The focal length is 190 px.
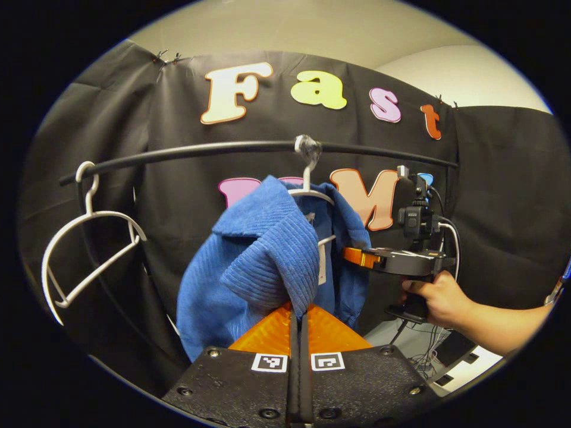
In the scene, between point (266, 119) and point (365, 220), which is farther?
point (365, 220)

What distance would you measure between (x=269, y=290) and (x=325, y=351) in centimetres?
5.8

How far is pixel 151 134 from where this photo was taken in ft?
1.725

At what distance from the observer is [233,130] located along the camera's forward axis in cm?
58.7

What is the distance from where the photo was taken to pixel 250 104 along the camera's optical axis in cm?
57.5

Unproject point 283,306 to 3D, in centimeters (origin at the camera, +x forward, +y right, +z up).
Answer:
(12.2, -0.3, -7.6)

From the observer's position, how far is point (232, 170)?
2.029 ft

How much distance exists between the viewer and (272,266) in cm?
11.4

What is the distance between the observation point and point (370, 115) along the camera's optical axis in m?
0.645

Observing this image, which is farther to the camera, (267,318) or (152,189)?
(152,189)

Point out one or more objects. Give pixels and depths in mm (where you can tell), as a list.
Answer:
- blue shirt [250, 261]: 111 mm
- rail [203, 151]: 222 mm
- bare hanger [90, 238]

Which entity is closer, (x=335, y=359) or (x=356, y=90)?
(x=335, y=359)

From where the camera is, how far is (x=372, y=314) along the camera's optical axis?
812 mm

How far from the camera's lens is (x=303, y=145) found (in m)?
0.247

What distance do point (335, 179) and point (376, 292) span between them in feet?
2.122

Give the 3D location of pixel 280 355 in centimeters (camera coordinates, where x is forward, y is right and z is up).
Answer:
(6.2, -0.4, -7.1)

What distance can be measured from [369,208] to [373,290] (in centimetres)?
46.3

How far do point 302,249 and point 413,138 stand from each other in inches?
36.83
